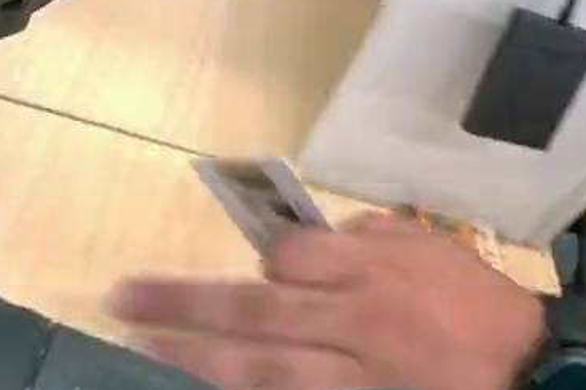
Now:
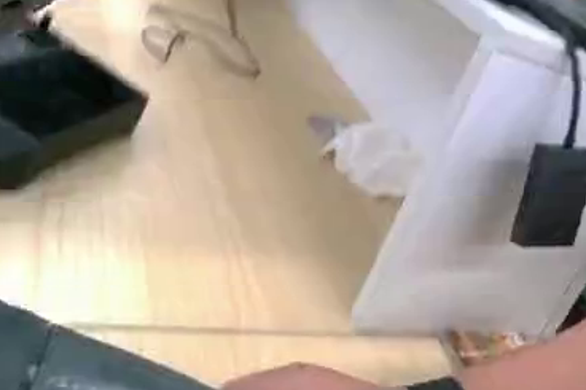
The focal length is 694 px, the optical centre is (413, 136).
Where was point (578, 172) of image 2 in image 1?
[567, 58]
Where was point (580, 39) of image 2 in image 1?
out of view
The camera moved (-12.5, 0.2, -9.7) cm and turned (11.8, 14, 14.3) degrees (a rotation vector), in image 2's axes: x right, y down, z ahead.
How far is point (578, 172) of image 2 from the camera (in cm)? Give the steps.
Match in image 1: (567, 58)
Lens distortion: small
With the camera's turn undone = (567, 58) rotated by (-11.8, -14, -14.3) degrees = (390, 187)
Shift in x = 390 - 578 = -188 px
Pixels from centre = 390 - 413 = -23 px
Depth = (focal length * move right - pixels from centre * move ahead) / shift = (694 * (-12.5) - (-23) * (-9.7)) / (-188) = (-8675 - 223.1) / (-188) = -8898.1 / (-188) = 47.3 cm
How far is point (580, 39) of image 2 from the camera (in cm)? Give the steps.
Match in image 1: out of view, so can't triangulate
Depth by eye ≈ 48.3 cm
